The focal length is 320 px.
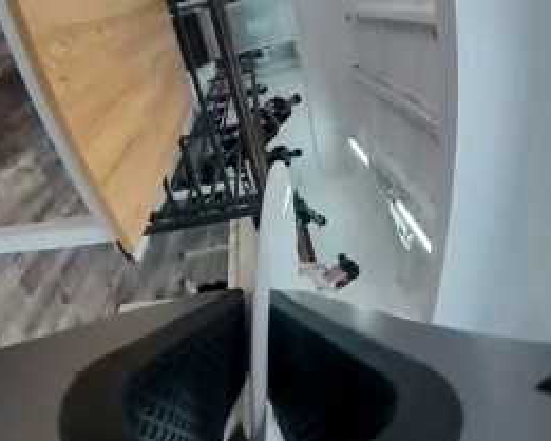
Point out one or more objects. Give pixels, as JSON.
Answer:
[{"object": "black railing", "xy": [197, 51]}]

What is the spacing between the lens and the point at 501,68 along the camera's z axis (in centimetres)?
143.9

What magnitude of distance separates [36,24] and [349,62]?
6220 mm

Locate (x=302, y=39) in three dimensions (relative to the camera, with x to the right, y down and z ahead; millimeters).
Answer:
(585, -3483, 5488)

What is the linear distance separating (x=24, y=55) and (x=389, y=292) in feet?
17.457

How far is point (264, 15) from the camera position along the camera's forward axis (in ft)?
18.154

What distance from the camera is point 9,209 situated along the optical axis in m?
1.043

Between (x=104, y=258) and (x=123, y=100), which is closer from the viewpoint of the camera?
(x=123, y=100)

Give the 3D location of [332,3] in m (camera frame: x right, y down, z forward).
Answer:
(1.111, -3.854, 4.822)

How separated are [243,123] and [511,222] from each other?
2.087 metres

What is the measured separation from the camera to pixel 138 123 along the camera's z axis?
0.731 meters

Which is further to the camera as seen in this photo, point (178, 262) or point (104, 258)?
point (178, 262)

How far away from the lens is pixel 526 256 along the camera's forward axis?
7.898 feet

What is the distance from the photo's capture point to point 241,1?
5278mm

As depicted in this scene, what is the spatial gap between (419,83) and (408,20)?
35.28 inches

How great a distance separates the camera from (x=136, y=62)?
737mm

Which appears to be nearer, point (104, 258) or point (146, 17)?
point (146, 17)

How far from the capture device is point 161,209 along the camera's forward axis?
6.769 feet
